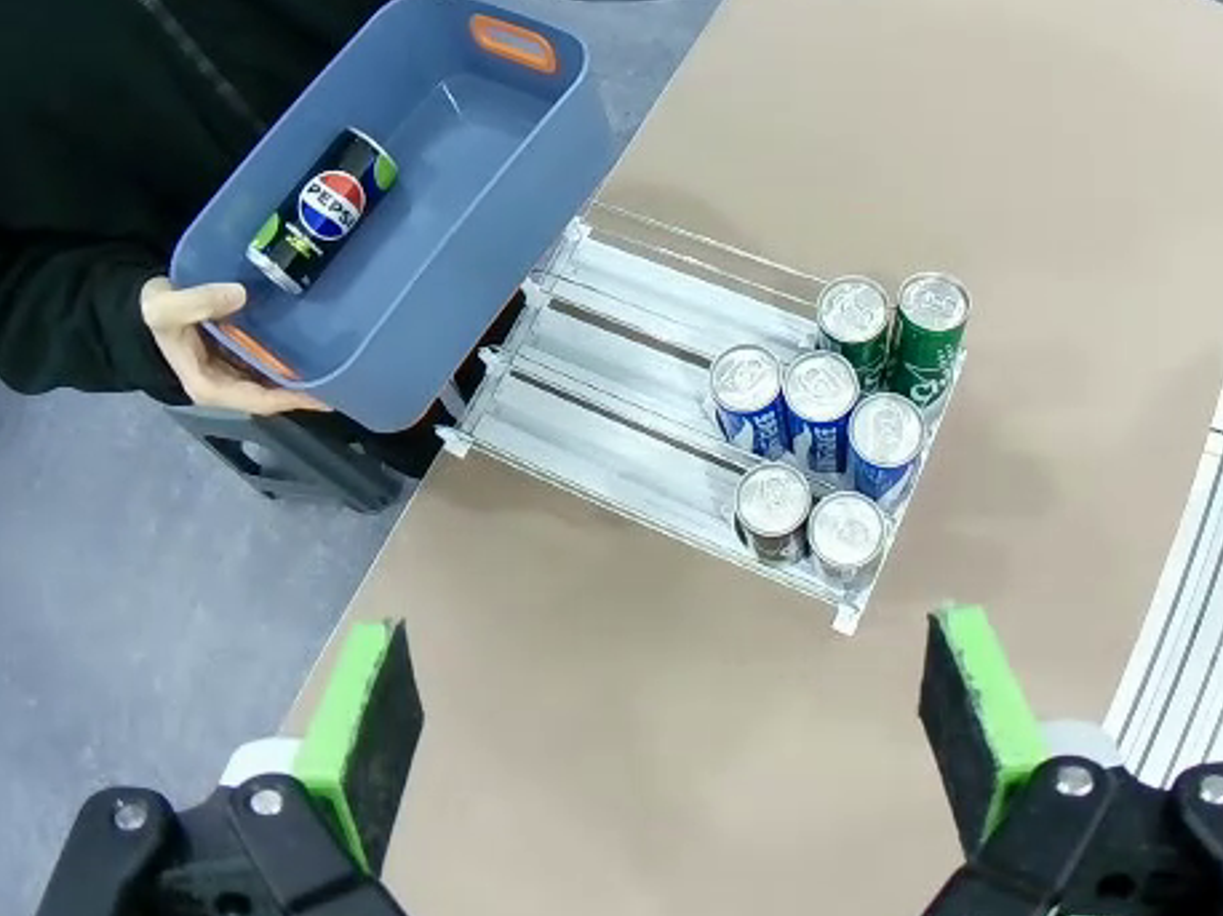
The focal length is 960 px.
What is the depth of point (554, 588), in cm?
76.1
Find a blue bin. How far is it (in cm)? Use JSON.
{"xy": [473, 92], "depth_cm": 70.8}
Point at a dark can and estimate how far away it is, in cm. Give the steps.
Location: (297, 244)
Opposite edges: (267, 279), (376, 144)
Size in the image = √((376 − 267)² + (279 − 144)²) = 174 px
Actual size ≈ 12.2 cm
Distance from the camera = focal length × actual size / size in the image = 960 × 12.2 / 174 = 67.3 cm
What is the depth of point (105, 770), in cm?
160.7
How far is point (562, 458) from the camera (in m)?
0.80
